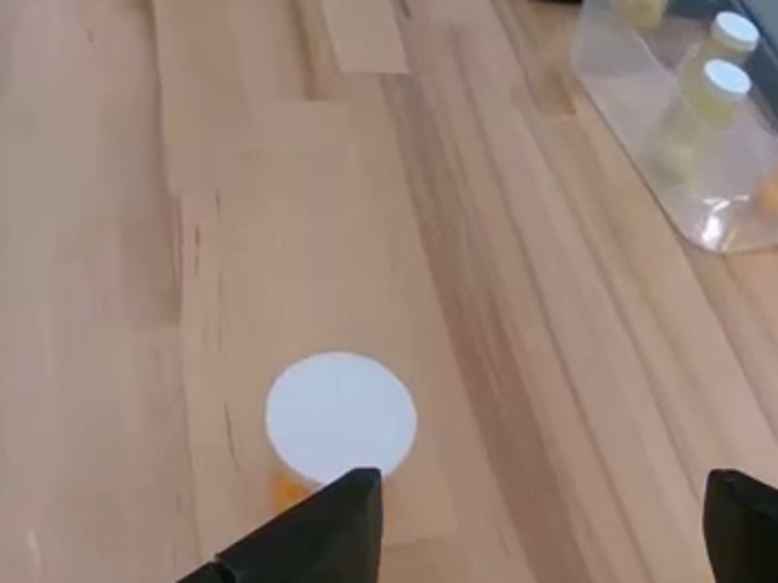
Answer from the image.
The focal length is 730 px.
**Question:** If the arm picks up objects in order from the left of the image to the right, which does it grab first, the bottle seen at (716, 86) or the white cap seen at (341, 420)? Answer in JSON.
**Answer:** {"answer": "the white cap"}

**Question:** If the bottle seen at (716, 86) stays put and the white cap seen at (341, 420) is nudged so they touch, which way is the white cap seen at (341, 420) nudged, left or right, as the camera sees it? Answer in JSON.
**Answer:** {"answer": "right"}

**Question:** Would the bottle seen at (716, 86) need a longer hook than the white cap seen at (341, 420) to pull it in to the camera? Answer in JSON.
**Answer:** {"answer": "yes"}

